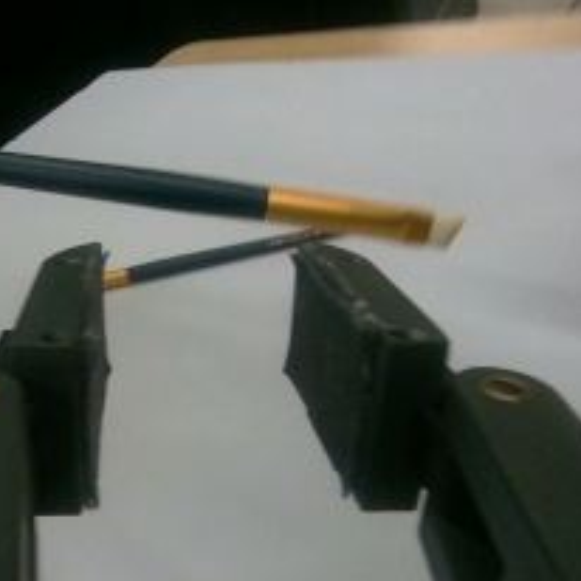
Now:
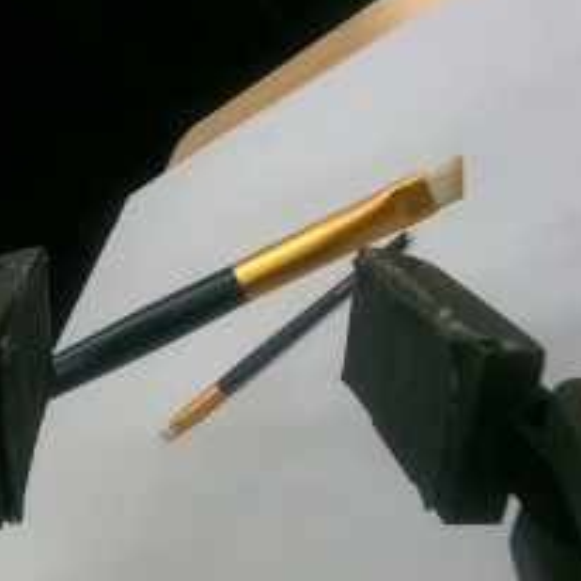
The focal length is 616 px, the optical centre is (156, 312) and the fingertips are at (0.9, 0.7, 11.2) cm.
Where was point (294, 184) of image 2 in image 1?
[274, 139]
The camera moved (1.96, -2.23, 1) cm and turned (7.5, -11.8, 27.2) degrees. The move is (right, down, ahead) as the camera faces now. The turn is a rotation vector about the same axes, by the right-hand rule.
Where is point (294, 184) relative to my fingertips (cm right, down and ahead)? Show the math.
In image 1: (274, 139)
Lens distortion: small
Corrected for the turn = (274, 139) rotated by (-7.5, 11.8, -27.2) degrees = (324, 150)
Parallax in y = 150 - 184 = -34 px
Pixels from centre = 150 - 312 = -162 px
Depth = (focal length * move down - pixels from centre * move ahead) / parallax = (616 * (-2.23) - (-162) * 1) / (-34) = (-1373.68 - (-162)) / (-34) = -1211.68 / (-34) = 35.6 cm
Right of the camera = (x - centre x) * depth / focal length = (294 - 156) * 35.6 / 616 = 8.0 cm
Down from the camera = (y - centre y) * depth / focal length = (184 - 312) * 35.6 / 616 = -7.4 cm
Offset = (right, down, depth) - fingertips = (8.0, -7.4, 35.6) - (0.9, 0.7, 11.2) = (7.1, -8.1, 24.4) cm
Is that point where the fingertips would close? no
